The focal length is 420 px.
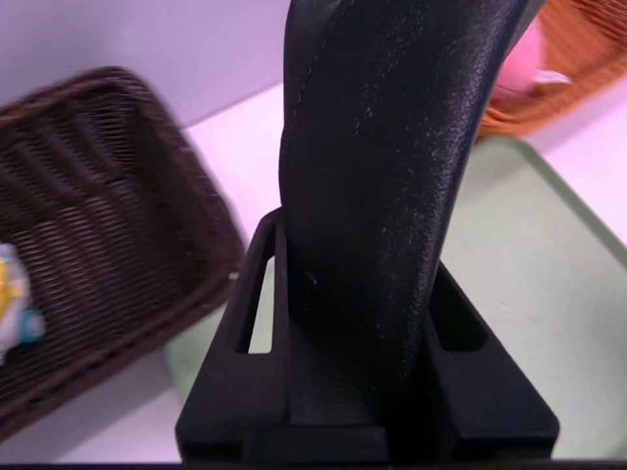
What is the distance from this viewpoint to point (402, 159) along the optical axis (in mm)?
71

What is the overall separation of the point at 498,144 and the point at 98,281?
38.6 cm

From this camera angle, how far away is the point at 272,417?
0.07 m

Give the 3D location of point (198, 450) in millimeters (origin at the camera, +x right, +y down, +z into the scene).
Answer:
(-18, 33, 63)

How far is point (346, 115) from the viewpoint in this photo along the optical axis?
0.244 feet

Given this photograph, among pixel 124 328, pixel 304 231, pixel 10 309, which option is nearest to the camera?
pixel 304 231

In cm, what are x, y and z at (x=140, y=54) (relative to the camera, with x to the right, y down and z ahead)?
(-13.1, -13.6, 31.3)

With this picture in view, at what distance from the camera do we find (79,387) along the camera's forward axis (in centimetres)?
22.9

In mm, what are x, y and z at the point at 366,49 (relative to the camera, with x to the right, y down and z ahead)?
(9, -31, 70)

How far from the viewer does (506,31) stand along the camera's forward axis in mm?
66

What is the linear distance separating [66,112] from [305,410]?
0.30 metres

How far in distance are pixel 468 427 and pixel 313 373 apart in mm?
35

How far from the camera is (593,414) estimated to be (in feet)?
1.08

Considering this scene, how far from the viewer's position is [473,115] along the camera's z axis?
6.9 cm

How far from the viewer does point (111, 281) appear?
336mm

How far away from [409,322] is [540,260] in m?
0.35

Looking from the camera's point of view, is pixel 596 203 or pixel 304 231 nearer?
pixel 304 231

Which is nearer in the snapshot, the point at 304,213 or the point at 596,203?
the point at 304,213

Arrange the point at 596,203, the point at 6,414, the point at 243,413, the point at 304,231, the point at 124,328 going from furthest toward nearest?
the point at 596,203
the point at 124,328
the point at 6,414
the point at 304,231
the point at 243,413

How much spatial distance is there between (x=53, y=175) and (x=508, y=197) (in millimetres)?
396

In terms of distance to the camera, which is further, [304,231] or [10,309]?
[10,309]

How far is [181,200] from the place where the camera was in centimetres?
30.5
